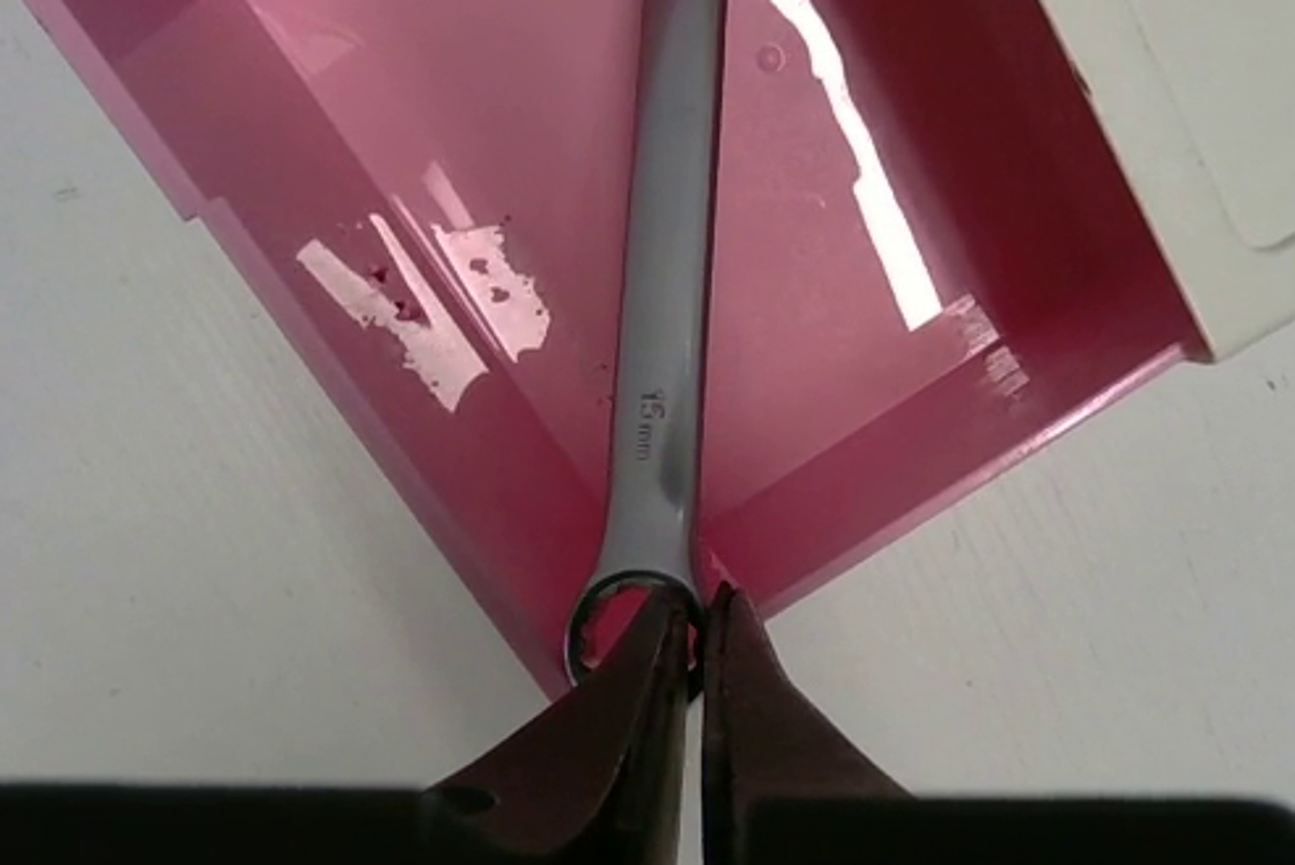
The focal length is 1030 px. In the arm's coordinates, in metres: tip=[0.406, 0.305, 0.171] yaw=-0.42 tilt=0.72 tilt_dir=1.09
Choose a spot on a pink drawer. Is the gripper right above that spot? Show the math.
Pink drawer: pixel (363, 53)
Where the gripper would land: (696, 467)
Offset right in the picture: about -0.071 m
Offset up in the picture: about 0.098 m
Picture right, in the arm's axes = (cos(yaw), sin(yaw)) = (cos(-0.42), sin(-0.42)) = (0.913, -0.408)
Picture up, in the arm's axes = (-sin(yaw), cos(yaw)) = (0.408, 0.913)
Move = offset right * picture right + offset up * picture up = -0.071 * (0.913, -0.408) + 0.098 * (0.408, 0.913) = (-0.025, 0.118) m
New position = tip + move = (0.406, 0.305) + (-0.025, 0.118) = (0.381, 0.423) m
Distance to move = sqrt((-0.025)^2 + 0.118^2) = 0.121 m
Lined up (within 0.02 m)? 0.121 >= 0.02, so no
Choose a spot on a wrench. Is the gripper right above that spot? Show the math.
Wrench: pixel (673, 190)
Where the gripper would land: (696, 467)
Offset right in the picture: about -0.004 m
Offset up in the picture: about 0.062 m
Picture right, in the arm's axes = (cos(yaw), sin(yaw)) = (cos(-0.42), sin(-0.42)) = (0.913, -0.408)
Picture up, in the arm's axes = (-sin(yaw), cos(yaw)) = (0.408, 0.913)
Move = offset right * picture right + offset up * picture up = -0.004 * (0.913, -0.408) + 0.062 * (0.408, 0.913) = (0.022, 0.058) m
New position = tip + move = (0.406, 0.305) + (0.022, 0.058) = (0.428, 0.363) m
Distance to move = sqrt(0.022^2 + 0.058^2) = 0.062 m
Lined up (within 0.02 m)? 0.062 >= 0.02, so no
